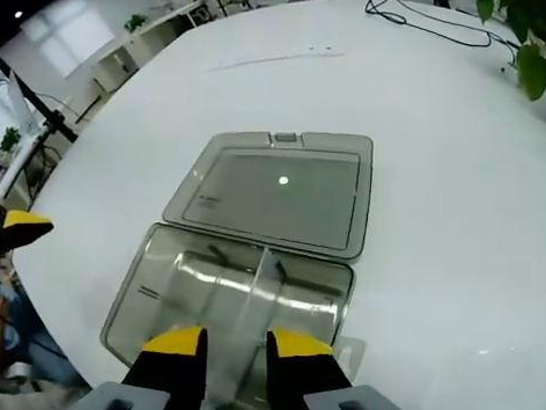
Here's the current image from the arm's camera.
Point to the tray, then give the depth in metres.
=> (x=128, y=306), 0.161 metres
